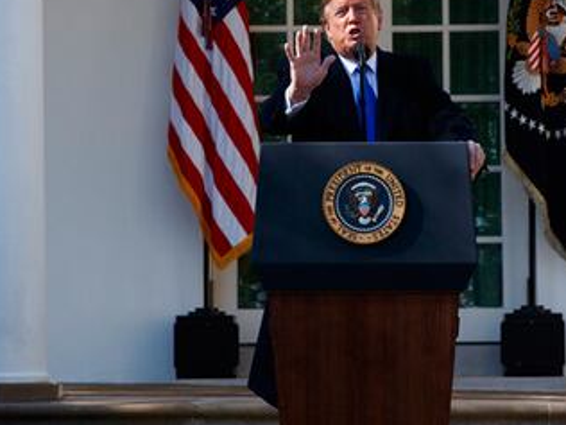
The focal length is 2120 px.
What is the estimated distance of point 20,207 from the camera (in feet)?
34.5

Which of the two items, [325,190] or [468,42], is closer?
[325,190]

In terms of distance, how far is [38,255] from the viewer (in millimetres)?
10628

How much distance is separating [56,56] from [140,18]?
0.60 meters

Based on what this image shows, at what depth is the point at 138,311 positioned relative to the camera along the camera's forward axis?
13654 mm

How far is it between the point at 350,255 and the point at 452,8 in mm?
7525

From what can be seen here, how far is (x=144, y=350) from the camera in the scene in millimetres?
13607

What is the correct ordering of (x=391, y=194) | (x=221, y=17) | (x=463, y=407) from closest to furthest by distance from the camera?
(x=391, y=194) → (x=463, y=407) → (x=221, y=17)

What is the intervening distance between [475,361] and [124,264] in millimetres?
2335

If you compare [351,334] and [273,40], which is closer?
[351,334]

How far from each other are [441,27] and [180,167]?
1997 mm

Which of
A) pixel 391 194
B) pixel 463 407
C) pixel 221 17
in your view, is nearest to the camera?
pixel 391 194

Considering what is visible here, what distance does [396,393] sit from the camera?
6.57 m

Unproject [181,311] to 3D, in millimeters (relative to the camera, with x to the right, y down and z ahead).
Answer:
(-646, 630, 13617)

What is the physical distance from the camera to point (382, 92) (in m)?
7.35

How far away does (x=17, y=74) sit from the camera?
10561mm

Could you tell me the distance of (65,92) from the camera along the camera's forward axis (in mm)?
13740

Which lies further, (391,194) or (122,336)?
(122,336)

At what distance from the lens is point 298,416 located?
6.61m

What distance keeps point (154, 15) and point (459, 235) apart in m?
7.48

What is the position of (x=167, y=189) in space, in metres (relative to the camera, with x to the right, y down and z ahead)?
(-0.74, -0.15, 13.64)

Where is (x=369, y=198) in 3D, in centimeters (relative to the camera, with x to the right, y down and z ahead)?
(27, -4, 648)

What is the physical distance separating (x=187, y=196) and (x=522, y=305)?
89.1 inches
